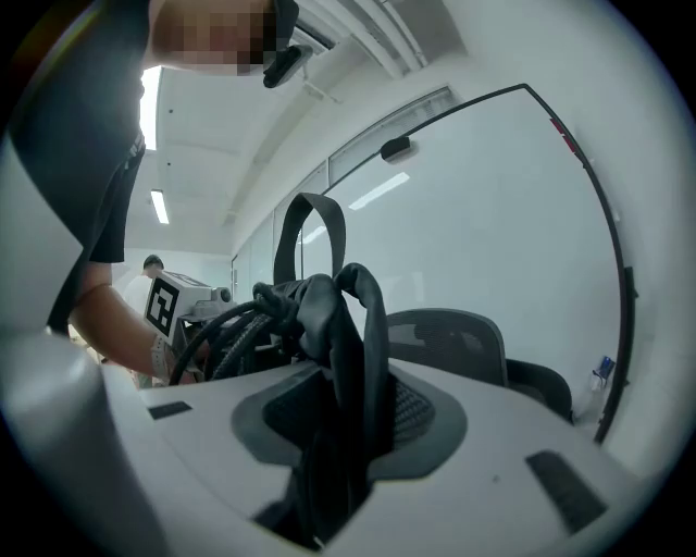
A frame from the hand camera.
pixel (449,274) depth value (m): 0.4
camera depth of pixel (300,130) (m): 1.6
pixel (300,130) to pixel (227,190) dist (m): 2.0
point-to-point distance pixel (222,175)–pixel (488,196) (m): 3.5
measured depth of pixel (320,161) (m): 1.4
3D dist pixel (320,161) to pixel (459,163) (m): 1.4
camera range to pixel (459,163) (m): 0.4
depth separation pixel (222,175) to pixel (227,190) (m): 0.4
